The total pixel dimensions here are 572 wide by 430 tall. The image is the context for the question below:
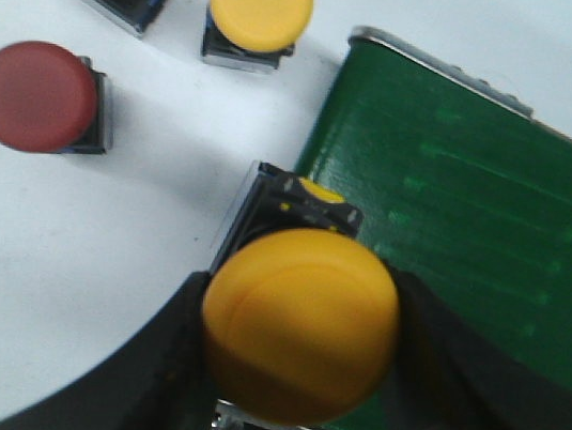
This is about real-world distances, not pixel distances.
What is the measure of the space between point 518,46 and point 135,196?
0.22 m

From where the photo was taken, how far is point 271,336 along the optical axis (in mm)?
101

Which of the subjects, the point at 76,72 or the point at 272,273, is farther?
the point at 76,72

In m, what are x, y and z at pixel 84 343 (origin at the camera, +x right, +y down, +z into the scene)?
(-0.097, 0.062, 0.261)

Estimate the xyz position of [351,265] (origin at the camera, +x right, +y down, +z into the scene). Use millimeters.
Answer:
(13, 10, 105)

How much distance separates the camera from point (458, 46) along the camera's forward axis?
0.925 ft

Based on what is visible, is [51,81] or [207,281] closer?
[207,281]

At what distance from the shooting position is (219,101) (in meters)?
0.26

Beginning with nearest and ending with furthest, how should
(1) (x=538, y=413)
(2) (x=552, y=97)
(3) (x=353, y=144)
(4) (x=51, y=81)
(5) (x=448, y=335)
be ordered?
(1) (x=538, y=413)
(5) (x=448, y=335)
(4) (x=51, y=81)
(3) (x=353, y=144)
(2) (x=552, y=97)

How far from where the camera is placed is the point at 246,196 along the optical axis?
0.14 metres

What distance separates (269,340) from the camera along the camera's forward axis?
101 millimetres

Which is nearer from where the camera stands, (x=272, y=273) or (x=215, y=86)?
(x=272, y=273)

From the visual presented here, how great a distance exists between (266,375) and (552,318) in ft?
0.57

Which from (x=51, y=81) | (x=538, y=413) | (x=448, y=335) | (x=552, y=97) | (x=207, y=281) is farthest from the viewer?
(x=552, y=97)

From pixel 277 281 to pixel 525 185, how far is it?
0.16 metres

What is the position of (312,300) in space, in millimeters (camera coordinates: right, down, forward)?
(5, 16, 102)

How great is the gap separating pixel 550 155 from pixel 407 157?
0.208 feet

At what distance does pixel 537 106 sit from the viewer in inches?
11.56

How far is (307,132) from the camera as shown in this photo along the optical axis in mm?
270

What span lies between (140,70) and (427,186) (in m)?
0.15

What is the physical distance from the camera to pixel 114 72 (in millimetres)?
251

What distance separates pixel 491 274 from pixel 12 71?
0.20m

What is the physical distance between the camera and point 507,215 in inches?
8.64
